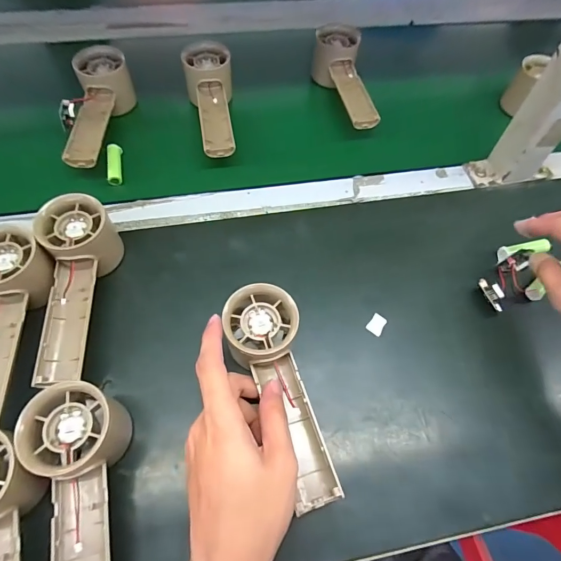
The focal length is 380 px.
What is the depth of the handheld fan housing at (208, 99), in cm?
44.1
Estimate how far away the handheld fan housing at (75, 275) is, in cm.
31.4
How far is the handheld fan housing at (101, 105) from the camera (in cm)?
42.8
